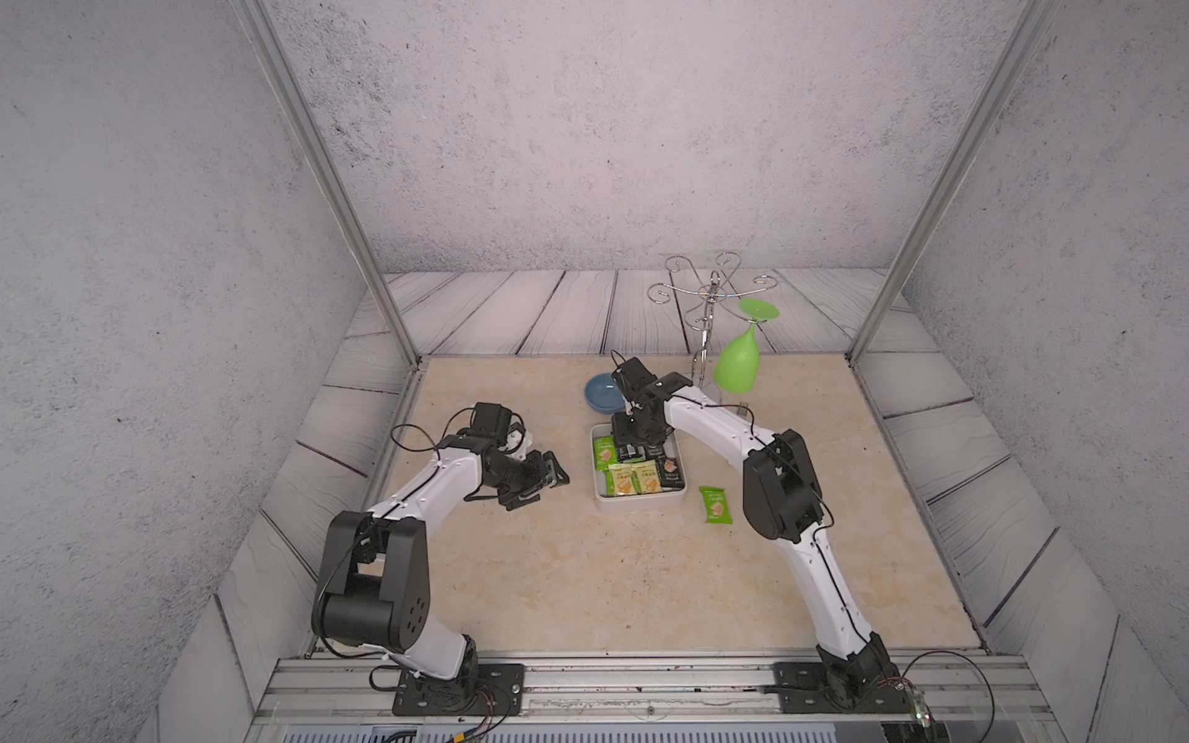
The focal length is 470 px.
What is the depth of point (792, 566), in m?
0.643
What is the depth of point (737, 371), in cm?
90.5
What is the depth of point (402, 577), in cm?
44.8
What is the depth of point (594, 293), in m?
1.126
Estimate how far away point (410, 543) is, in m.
0.453
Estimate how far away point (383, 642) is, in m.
0.448
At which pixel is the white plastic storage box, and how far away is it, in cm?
(674, 499), 95.5 cm
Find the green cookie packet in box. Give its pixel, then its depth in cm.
(605, 449), 101.1 cm
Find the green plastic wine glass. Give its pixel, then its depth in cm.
(737, 371), 90.5 cm
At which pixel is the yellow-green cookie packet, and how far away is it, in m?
(624, 483), 0.959 m
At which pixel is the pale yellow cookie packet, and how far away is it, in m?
(645, 475), 0.971 m
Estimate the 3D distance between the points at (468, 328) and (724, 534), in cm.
79.3
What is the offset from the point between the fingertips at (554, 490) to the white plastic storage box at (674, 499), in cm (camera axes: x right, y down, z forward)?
23.8, 3.3, 6.1
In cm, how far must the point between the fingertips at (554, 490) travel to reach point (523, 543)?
12.7
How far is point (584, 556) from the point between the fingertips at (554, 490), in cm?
14.0
